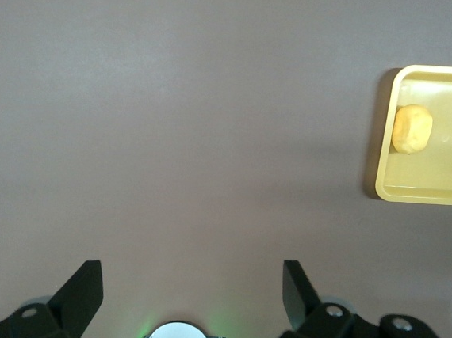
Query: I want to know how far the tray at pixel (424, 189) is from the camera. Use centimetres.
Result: 62.9 cm
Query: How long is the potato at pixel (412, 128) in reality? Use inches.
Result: 3.7 in
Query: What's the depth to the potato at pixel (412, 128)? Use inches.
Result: 22.2 in
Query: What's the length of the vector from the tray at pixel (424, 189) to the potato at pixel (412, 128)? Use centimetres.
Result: 15.1 cm
